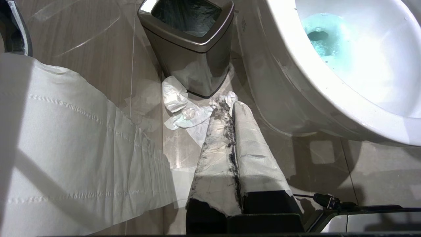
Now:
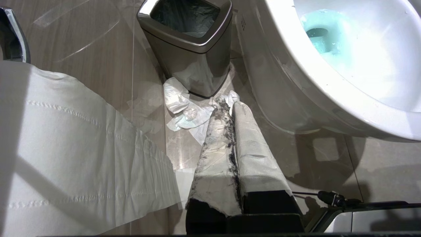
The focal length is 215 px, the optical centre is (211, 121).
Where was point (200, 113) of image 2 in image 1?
[198, 113]
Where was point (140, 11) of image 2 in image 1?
[141, 8]
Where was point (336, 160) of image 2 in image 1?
[332, 163]
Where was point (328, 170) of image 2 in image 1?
[323, 172]
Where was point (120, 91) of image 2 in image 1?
[119, 88]
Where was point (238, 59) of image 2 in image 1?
[237, 60]
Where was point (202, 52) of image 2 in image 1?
[202, 52]
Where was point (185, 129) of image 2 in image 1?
[183, 128]
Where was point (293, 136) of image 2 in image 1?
[290, 138]
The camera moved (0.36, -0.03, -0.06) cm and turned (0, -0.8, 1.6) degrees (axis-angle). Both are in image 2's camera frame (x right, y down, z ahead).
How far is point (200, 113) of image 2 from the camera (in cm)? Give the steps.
Same point in image 1: (198, 113)
Lens distortion: small
Corrected for the turn = (198, 113) rotated by (0, 0.8, -1.6) degrees = (201, 113)
Shift in x = 201 - 200 = 1 px, too small to triangulate
Depth: about 77.5 cm
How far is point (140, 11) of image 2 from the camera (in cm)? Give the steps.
Same point in image 1: (141, 8)
Lens distortion: small
Corrected for the turn = (141, 8) rotated by (0, 0.8, -1.6) degrees = (141, 10)
Shift in x = 141 - 140 = 1 px, too small to triangulate
Depth: about 55.2 cm
